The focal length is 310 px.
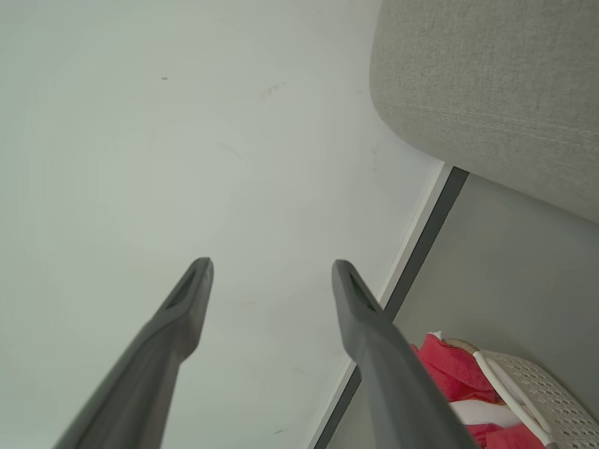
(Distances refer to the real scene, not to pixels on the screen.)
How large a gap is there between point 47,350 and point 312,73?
80.7 centimetres

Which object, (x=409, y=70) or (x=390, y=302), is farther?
(x=390, y=302)

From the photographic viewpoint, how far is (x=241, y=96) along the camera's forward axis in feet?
1.68

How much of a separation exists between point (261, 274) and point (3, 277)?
0.51 m

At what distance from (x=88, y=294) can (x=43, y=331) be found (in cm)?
14.7

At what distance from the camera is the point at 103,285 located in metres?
0.59

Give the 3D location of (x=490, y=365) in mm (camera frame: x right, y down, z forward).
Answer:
(235, 173, 372)

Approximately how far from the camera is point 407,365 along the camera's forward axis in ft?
0.22

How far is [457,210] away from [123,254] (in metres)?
0.69

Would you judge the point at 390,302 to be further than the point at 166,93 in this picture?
Yes

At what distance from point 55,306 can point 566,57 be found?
2.671ft

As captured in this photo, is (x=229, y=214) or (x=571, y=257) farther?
(x=229, y=214)

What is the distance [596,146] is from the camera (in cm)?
16.2

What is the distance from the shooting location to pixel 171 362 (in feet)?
0.23

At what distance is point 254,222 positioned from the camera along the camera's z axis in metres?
0.60

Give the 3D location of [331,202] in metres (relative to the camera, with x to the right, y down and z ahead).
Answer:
(0.062, -0.043, 0.620)

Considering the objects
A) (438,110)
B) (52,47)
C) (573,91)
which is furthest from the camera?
(52,47)

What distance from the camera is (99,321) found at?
619 mm

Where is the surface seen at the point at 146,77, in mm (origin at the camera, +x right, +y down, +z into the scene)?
(-239, -230, 469)

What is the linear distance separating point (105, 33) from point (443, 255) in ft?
2.39

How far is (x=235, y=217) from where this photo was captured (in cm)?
59.0

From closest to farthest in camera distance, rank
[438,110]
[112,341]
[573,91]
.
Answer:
[573,91] → [438,110] → [112,341]

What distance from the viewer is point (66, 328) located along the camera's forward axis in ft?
1.99
